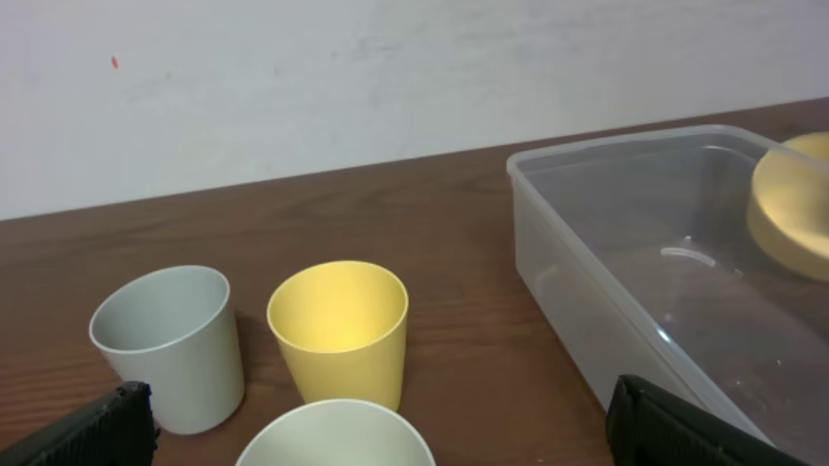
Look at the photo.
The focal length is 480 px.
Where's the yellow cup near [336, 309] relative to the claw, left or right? left
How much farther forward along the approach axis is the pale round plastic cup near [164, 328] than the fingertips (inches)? 7 inches
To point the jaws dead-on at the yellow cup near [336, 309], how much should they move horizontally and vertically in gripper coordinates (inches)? left by 1 inch, then down by 4 inches
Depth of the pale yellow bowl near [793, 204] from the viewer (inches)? 12 inches
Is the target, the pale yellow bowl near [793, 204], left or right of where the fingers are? right
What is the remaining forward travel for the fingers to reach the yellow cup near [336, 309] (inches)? 7 inches
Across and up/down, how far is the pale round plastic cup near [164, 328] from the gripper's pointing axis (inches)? left by 5 inches, then down by 5 inches
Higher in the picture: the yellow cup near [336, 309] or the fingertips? the yellow cup near [336, 309]
